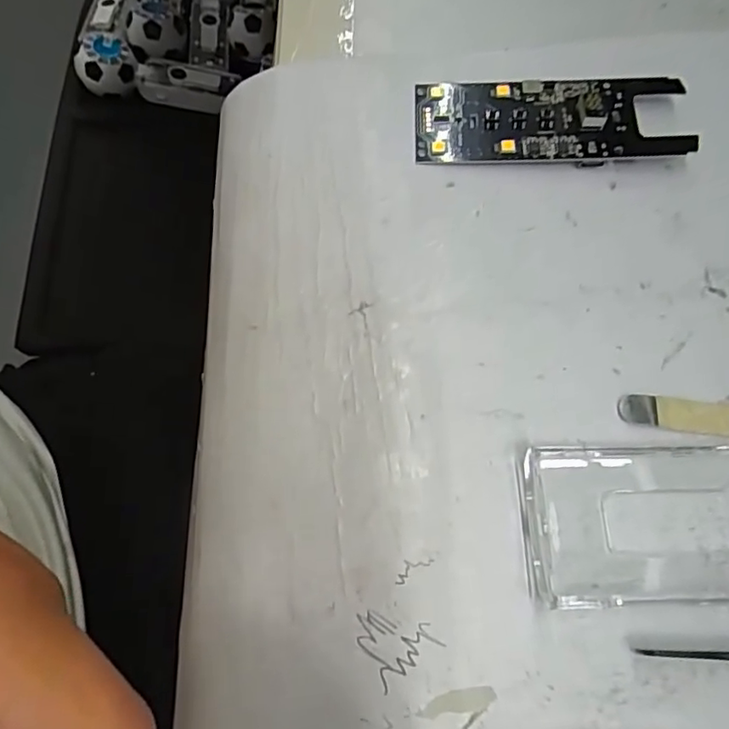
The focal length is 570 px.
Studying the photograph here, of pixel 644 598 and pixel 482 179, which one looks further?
pixel 482 179

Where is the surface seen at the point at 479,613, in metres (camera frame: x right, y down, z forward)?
(0.032, 0.068, 0.157)

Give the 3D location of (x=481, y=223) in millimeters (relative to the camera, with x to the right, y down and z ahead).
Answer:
(42, -51, 207)

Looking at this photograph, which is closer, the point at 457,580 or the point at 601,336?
the point at 457,580

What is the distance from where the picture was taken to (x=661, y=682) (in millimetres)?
153

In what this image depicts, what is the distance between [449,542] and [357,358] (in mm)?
62

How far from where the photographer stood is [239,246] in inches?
8.15

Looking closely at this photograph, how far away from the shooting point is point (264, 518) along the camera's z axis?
0.543 ft

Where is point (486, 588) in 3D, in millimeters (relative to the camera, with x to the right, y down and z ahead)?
(34, 62, 159)

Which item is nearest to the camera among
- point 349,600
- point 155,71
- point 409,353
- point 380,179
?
point 349,600

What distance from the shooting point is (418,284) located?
19.4 cm

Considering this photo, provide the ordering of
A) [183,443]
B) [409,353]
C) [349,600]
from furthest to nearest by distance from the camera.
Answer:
[183,443] > [409,353] > [349,600]

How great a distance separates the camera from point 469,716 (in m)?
0.148

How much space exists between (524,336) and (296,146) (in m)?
0.114

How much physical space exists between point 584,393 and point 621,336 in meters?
0.024

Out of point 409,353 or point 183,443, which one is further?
point 183,443

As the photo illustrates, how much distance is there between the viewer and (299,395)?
7.08 inches

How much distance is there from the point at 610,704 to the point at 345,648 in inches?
2.80

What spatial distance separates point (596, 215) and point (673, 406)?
0.074m

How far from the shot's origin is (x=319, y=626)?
0.154 metres

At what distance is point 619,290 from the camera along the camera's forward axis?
19.4 cm

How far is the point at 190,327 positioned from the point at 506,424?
56.5cm

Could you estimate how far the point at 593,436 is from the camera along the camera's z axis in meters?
0.176
